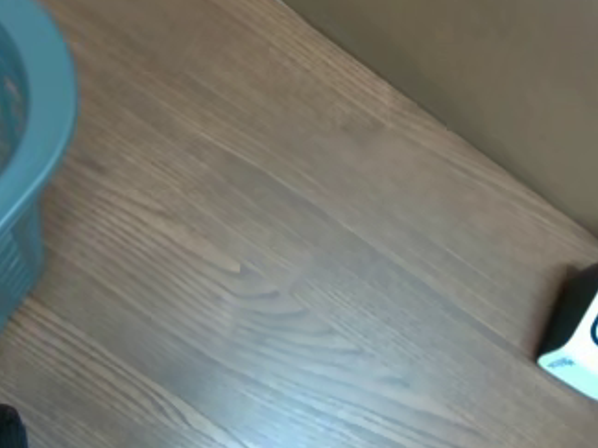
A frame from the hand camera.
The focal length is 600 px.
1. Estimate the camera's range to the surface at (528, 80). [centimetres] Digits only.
54.0
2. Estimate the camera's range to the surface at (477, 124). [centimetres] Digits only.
62.1
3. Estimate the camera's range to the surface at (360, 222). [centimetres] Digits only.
58.3
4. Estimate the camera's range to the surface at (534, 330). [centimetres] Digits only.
59.2
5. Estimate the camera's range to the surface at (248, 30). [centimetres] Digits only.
61.8
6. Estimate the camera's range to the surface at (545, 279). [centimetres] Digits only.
61.3
